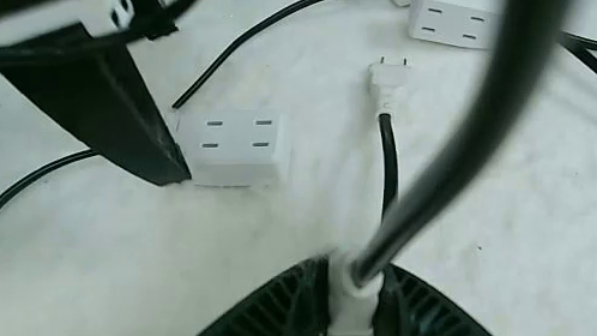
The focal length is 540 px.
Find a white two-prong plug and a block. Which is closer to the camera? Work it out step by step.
White two-prong plug: pixel (349, 316), depth ≈ 12.7 cm
Block: pixel (229, 148), depth ≈ 22.3 cm
Comparison: 12.7 < 22.3
Closer to the camera: white two-prong plug
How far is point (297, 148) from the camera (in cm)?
24.7
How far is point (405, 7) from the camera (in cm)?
29.3
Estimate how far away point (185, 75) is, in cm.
26.5
